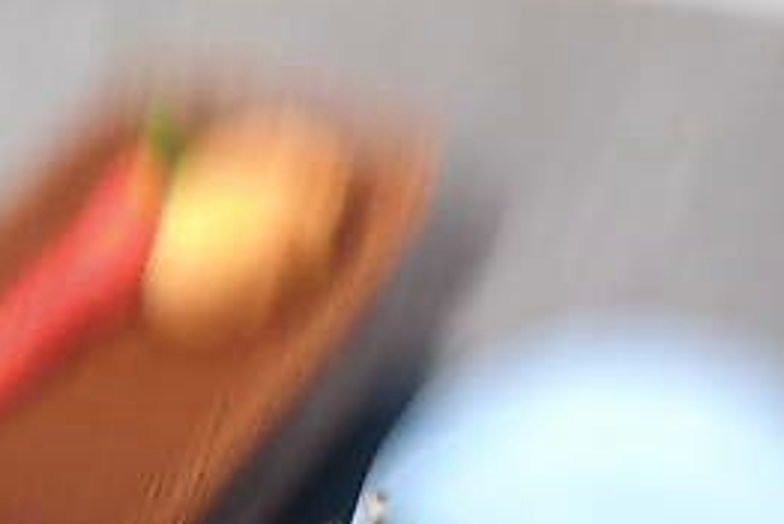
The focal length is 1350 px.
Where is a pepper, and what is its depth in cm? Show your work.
Location: (79, 288)
Endpoints: (31, 265), (105, 330)
Size in the image = sqrt((105 - 31)**2 + (330 - 265)**2) = 98 px
Actual size ~ 4.6 cm
Depth = focal length * actual size / size in the image = 1350 * 4.6 / 98 = 63.4 cm
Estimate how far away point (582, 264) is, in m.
0.633
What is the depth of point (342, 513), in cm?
54.6
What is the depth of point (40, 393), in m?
0.604
